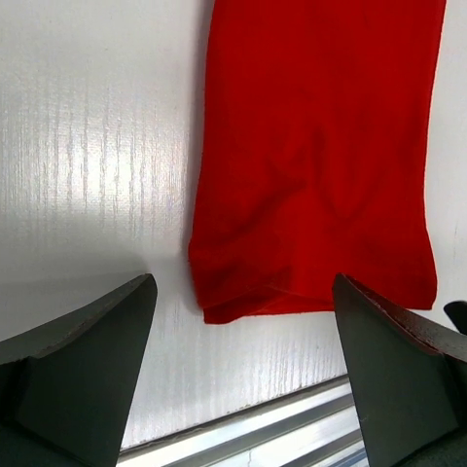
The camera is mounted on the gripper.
[request] My fingers vs the red cloth located at column 318, row 85: how far apart, left to right?
[reply] right: 0.035 m
[request] How far ahead of your fingertips is the red cloth located at column 318, row 85, counting only the way the gripper faces?
[reply] about 0.081 m
